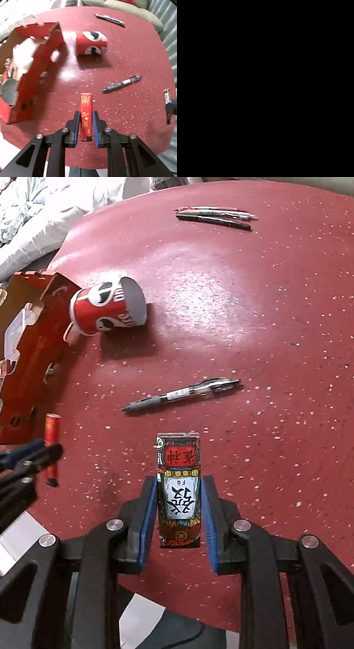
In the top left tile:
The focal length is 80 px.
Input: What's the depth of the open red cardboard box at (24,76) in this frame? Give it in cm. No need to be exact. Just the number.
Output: 14
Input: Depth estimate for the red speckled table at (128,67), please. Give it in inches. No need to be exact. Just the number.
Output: 10
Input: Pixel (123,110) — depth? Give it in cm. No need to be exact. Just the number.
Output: 22
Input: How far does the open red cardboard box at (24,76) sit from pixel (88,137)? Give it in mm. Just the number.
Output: 173
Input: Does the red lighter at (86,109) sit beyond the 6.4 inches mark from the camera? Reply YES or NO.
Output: NO
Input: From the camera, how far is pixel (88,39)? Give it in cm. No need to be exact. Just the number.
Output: 19
